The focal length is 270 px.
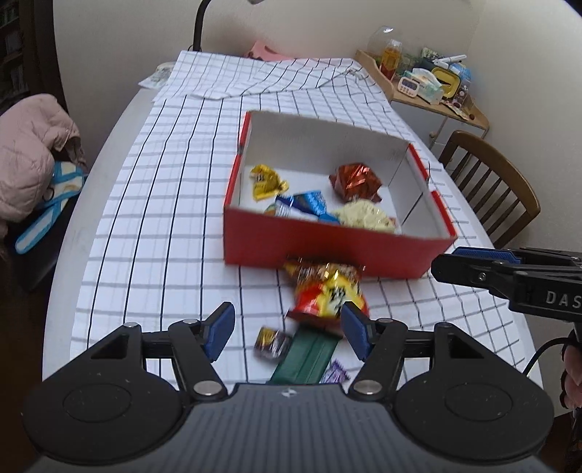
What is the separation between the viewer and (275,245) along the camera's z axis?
0.302 meters

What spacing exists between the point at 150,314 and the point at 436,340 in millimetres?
299

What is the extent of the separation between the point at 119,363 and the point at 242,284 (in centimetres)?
27.0

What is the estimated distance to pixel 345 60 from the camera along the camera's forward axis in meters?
0.793

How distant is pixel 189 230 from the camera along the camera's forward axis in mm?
364

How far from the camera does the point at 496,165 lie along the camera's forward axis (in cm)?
77.2

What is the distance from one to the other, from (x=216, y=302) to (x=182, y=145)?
328mm

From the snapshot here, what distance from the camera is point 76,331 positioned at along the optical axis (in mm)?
244

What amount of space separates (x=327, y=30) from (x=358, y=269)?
1.013 m

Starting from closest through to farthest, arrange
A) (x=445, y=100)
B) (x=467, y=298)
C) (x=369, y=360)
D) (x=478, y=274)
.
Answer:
(x=369, y=360) → (x=478, y=274) → (x=467, y=298) → (x=445, y=100)

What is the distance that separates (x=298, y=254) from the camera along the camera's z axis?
31.5cm

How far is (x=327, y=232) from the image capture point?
0.278 metres

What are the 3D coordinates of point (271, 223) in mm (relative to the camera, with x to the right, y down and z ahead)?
(-17, -19, 269)

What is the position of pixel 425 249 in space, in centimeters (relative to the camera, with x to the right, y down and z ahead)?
(16.6, 0.8, 30.3)

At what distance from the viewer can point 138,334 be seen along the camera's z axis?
83mm

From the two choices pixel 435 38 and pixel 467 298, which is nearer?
pixel 467 298

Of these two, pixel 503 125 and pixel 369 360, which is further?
pixel 503 125
